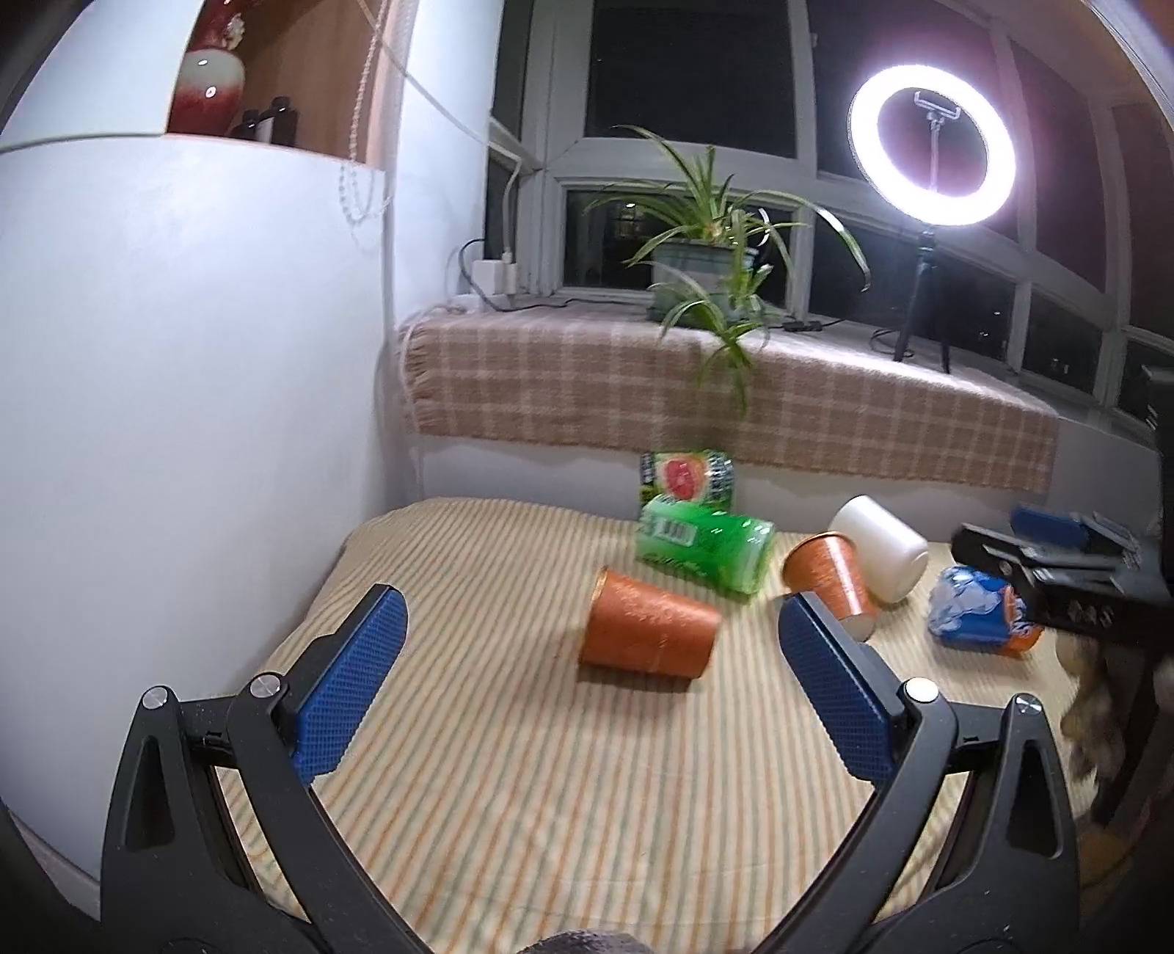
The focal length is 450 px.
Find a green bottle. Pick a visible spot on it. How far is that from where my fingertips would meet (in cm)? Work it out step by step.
Where the fingertips would meet: pixel (587, 582), depth ~ 13.1 cm
Green bottle: pixel (682, 534), depth ~ 38.5 cm
Forward = object depth - fingertip depth = 38.5 - 13.1 = 25.4 cm
Right of the fingertips ~ 8.3 cm
Down from the fingertips ~ 2.6 cm
Total distance = sqrt(forward**2 + right**2 + down**2) = sqrt(25.4**2 + 8.3**2 + 2.6**2) = 26.8 cm
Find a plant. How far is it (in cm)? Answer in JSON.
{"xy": [703, 210], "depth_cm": 51.7}
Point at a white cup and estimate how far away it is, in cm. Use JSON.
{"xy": [890, 551], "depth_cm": 33.9}
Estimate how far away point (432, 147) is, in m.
0.480
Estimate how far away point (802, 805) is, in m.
0.187
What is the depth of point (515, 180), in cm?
99.9
